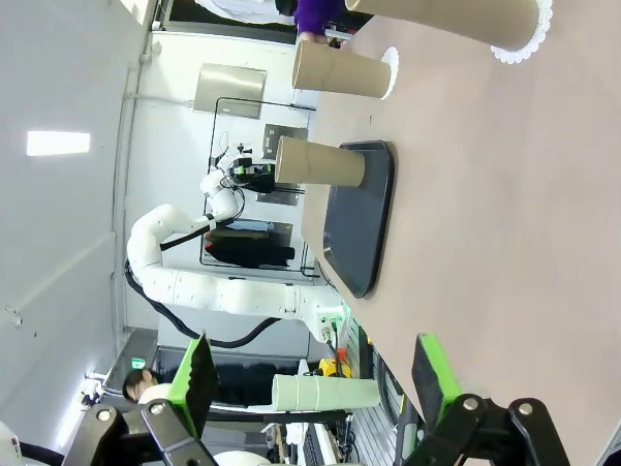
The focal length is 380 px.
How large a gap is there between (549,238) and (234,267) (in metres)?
4.43

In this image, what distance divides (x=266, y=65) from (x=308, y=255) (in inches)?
97.84

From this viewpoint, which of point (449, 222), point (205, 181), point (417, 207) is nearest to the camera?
point (449, 222)

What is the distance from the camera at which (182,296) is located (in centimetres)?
105.4

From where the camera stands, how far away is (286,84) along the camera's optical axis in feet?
14.69

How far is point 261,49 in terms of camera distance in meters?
4.41

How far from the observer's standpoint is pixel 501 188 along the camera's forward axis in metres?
0.30

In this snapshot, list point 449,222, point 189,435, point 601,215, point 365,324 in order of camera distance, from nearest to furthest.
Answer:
point 189,435 < point 601,215 < point 449,222 < point 365,324

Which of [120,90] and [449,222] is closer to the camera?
[449,222]

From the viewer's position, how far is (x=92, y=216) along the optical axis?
137.38 inches

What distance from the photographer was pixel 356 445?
2.985 feet

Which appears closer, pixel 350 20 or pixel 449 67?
pixel 449 67

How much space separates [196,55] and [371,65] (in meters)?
4.52

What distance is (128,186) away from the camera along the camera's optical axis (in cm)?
434.3

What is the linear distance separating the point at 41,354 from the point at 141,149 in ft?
9.26

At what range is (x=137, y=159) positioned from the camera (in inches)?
170.48

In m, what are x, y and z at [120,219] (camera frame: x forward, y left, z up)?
(4.266, 2.367, 0.175)

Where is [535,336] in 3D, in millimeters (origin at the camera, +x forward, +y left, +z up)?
(244, -172, -78)

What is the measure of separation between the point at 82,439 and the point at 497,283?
318mm

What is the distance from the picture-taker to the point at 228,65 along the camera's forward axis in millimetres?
4335

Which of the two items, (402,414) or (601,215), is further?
(402,414)

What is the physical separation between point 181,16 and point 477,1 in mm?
5300

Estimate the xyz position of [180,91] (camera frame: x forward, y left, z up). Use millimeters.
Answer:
(4322, 1641, 1794)
